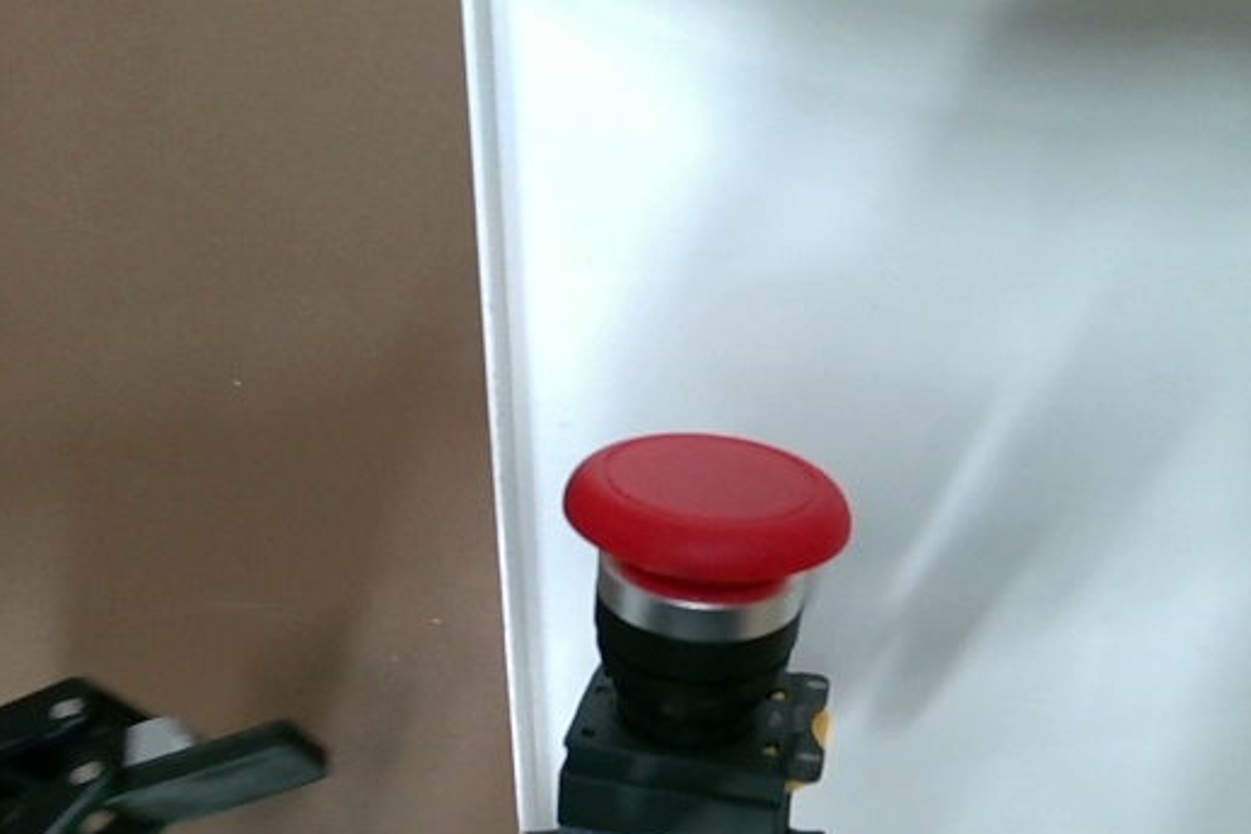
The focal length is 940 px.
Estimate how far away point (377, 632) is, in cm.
36.3
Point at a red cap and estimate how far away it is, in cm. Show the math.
Pixel: (708, 518)
Opposite edges: (567, 502), (848, 533)
Size in the image = sqrt((848 - 567)**2 + (533 - 502)**2) = 283 px
True size ~ 3.9 cm
Distance from the camera = focal length * true size / size in the image = 940 * 3.9 / 283 = 13.0 cm
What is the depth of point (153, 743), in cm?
28.7
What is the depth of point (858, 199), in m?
0.222
